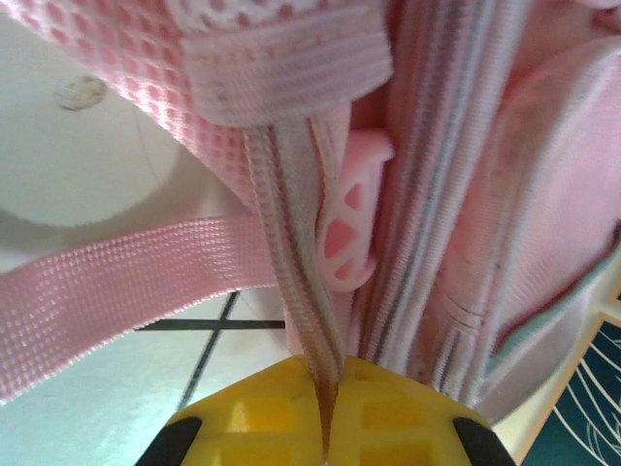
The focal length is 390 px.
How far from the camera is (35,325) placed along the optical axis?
8.2 cm

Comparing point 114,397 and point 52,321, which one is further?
point 114,397

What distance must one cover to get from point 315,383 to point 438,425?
25mm

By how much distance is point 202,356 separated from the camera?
0.433 ft

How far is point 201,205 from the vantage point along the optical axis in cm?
10.4

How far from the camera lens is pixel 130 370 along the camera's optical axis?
0.112 metres

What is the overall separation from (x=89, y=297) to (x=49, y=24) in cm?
5.6

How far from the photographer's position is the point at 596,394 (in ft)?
2.125

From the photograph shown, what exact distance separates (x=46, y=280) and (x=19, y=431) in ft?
0.145

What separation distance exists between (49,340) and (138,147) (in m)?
0.048

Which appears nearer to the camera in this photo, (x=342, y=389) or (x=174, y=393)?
(x=342, y=389)

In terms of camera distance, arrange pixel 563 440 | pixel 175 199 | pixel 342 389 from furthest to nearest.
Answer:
pixel 563 440
pixel 175 199
pixel 342 389

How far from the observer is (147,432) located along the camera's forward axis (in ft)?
0.420

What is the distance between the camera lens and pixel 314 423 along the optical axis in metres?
0.063

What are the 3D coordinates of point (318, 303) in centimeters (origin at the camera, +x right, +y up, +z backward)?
(0.2, -1.4, -7.9)

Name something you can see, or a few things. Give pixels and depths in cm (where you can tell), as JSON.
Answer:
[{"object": "pink webbing strap", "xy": [115, 282], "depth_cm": 9.2}, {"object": "backpack", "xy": [505, 195]}, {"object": "pink plastic buckle", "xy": [349, 223]}]

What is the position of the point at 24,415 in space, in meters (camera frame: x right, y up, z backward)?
(-0.070, -0.044, -0.094)

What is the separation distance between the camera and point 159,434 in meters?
0.059
